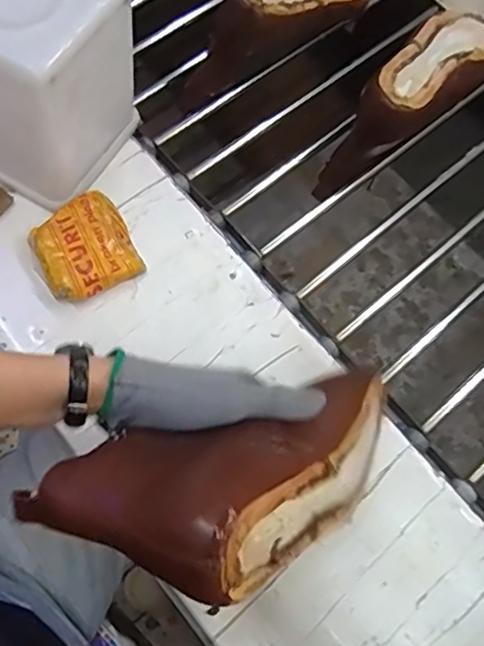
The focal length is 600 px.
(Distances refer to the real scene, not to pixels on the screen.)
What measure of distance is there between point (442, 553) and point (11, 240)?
1.502 feet

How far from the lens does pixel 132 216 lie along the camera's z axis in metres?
0.58

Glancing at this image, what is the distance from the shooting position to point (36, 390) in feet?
1.20

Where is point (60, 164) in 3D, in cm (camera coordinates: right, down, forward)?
(-16.4, -14.1, 53.1)

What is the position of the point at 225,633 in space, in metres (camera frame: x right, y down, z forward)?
(-0.014, 0.235, 0.447)

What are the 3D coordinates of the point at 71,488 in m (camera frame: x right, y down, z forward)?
(-0.100, 0.096, 0.337)

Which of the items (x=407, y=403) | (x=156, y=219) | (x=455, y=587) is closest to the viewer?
(x=455, y=587)

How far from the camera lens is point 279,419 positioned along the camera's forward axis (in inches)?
14.89

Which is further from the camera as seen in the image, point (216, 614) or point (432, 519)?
point (432, 519)

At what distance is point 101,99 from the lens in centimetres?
52.6

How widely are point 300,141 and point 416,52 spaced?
5.54 inches

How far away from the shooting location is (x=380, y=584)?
48.3cm

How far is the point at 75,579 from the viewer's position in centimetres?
53.7

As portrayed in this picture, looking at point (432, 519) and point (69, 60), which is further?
point (432, 519)

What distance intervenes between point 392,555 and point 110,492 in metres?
0.27

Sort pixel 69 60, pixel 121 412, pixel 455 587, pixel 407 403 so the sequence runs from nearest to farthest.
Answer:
pixel 121 412, pixel 69 60, pixel 455 587, pixel 407 403

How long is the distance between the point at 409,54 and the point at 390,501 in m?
0.46

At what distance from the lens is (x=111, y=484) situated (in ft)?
1.10

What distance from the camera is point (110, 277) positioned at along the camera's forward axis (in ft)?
1.74

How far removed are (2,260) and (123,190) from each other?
0.14m

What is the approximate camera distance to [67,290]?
0.52 metres

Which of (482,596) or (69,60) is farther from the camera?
(482,596)

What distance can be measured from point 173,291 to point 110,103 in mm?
180
